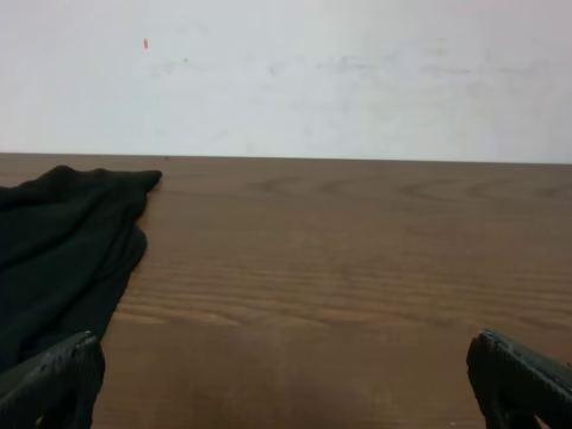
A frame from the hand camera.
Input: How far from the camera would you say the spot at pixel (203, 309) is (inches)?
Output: 13.1 inches
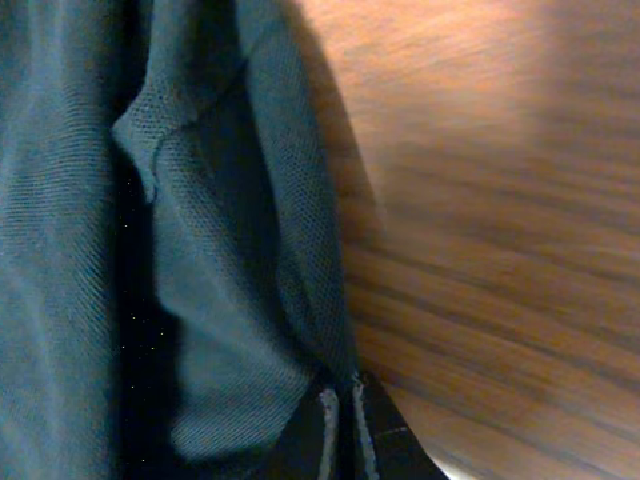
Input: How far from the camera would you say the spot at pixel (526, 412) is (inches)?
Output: 3.5 inches
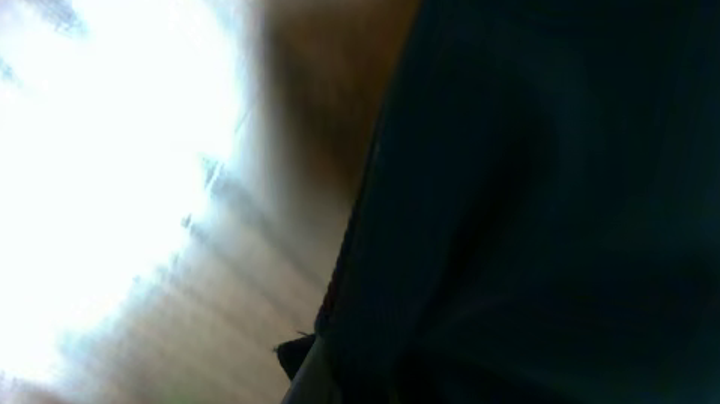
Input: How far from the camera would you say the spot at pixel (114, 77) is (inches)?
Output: 4.5 inches
